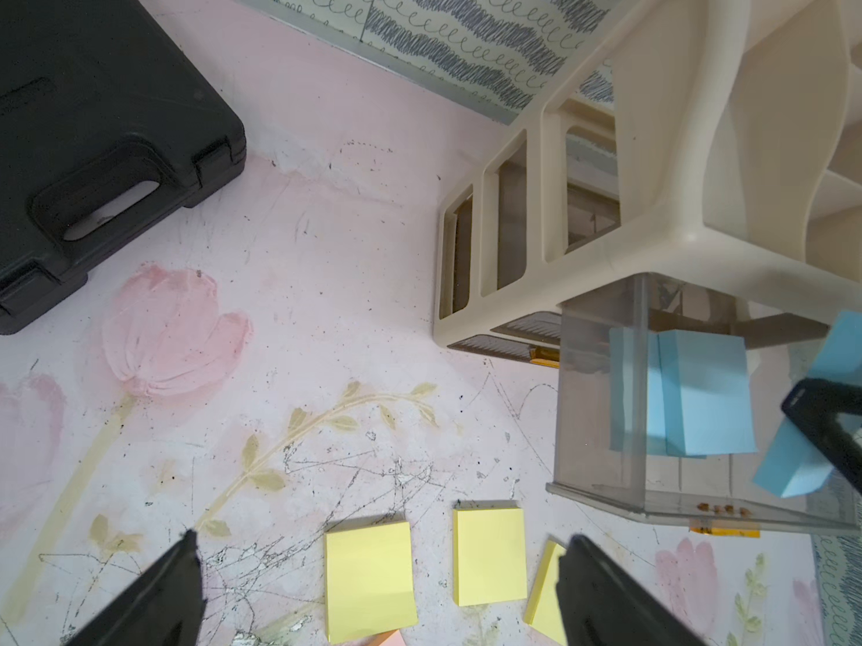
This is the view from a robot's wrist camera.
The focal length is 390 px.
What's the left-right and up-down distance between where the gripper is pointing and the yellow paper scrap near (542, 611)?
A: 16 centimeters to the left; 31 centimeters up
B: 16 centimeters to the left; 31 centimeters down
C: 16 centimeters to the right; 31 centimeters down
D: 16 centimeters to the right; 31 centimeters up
C: 16 centimeters to the right; 31 centimeters down
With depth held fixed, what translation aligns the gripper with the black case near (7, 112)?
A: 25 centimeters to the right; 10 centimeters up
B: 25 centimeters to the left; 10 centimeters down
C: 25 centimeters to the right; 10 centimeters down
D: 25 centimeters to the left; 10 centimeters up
D: 25 centimeters to the left; 10 centimeters up
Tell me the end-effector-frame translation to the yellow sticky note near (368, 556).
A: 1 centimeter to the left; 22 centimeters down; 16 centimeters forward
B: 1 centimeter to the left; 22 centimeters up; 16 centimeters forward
A: 1 centimeter to the left; 22 centimeters down; 16 centimeters forward
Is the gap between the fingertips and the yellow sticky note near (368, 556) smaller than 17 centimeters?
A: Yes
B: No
B: No
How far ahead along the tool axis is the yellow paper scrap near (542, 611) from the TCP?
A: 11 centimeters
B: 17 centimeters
B: 17 centimeters
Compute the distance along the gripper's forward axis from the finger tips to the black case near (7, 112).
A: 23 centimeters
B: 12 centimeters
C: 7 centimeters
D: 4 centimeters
A: 23 centimeters
